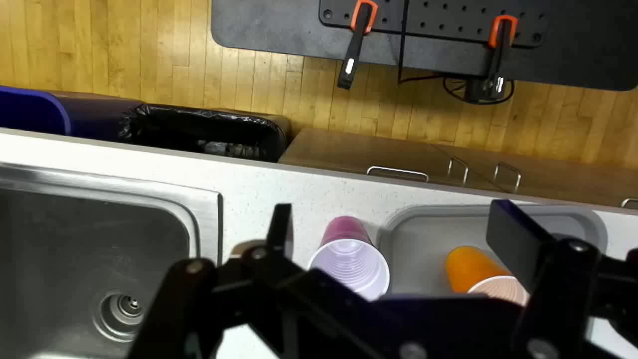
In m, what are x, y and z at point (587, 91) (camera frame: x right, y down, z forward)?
(0.936, -0.309, 1.285)

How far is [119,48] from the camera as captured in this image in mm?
1309

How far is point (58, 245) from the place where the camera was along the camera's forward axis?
67.1 centimetres

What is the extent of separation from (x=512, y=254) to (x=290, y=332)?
93mm

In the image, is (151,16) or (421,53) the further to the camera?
(151,16)

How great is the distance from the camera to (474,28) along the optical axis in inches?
19.37

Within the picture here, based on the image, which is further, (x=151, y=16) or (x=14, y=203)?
(x=151, y=16)

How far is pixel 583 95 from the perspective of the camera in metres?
1.288

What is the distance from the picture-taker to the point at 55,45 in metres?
1.312

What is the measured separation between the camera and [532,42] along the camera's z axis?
19.40 inches

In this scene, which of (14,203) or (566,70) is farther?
(14,203)

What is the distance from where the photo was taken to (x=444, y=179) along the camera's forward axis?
71.9 centimetres

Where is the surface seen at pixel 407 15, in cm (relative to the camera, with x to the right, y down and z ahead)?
(11.6, -22.2, 49.3)

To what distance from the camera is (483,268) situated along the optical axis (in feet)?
1.476

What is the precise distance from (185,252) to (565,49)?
23.75 inches

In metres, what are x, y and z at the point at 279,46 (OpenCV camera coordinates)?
(-0.059, -0.190, 0.518)

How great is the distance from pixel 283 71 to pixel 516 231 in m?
1.253

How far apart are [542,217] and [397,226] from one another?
20.3 cm

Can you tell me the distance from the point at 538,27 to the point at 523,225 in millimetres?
469

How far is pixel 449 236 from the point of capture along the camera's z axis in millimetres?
521

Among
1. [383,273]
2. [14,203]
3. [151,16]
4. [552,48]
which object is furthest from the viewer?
[151,16]

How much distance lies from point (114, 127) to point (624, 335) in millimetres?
1040

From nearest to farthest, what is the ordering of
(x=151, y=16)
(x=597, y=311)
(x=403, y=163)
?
1. (x=597, y=311)
2. (x=403, y=163)
3. (x=151, y=16)
